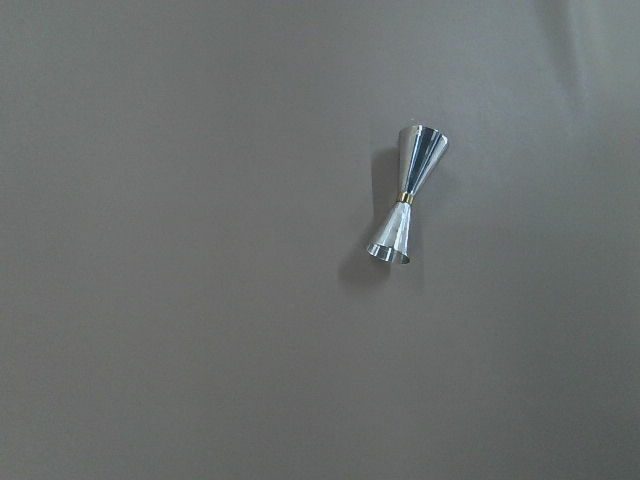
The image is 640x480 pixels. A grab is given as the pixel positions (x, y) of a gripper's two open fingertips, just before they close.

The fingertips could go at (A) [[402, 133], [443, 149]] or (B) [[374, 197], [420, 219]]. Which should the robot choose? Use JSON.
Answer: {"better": "B", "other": "off_balance"}

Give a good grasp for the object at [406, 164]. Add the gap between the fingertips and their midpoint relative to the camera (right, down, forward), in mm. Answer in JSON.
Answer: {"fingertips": [[380, 189], [421, 208]], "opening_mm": 42, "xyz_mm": [74, -40, 429]}

